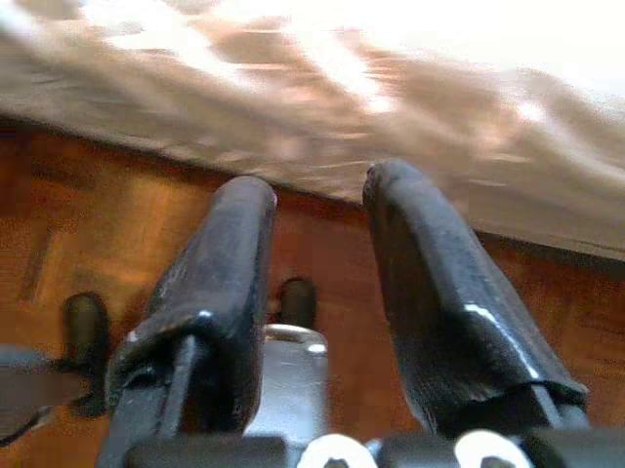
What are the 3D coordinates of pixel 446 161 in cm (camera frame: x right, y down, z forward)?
(12.1, -6.1, 34.1)

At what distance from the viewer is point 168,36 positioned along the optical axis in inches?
11.29

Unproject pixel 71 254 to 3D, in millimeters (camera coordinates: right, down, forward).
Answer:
(-421, 43, 687)

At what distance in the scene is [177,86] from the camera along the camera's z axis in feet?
1.022

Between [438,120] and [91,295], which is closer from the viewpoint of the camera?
[438,120]

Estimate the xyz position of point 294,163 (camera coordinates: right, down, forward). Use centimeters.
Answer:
(-1.6, -7.2, 41.4)

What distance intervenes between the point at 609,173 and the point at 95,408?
75.4cm

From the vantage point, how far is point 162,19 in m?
0.282

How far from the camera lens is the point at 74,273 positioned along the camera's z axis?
2.248 feet

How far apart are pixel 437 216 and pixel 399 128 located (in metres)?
0.262

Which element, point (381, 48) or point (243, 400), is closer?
point (243, 400)

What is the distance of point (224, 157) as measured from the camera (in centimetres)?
43.9

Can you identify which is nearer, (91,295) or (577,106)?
(577,106)

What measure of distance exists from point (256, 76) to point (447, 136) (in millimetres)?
159

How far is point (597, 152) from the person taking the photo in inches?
12.10

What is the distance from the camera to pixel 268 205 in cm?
8.2

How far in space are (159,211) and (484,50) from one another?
581 mm

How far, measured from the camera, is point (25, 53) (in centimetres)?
30.9

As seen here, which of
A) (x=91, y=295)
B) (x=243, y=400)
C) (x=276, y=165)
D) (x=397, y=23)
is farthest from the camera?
(x=91, y=295)

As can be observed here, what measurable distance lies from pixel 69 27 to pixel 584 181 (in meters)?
0.434

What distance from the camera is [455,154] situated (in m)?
0.328

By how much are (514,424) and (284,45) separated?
0.283 m

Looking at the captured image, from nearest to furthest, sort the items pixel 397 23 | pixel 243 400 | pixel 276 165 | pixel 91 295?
pixel 243 400
pixel 397 23
pixel 276 165
pixel 91 295
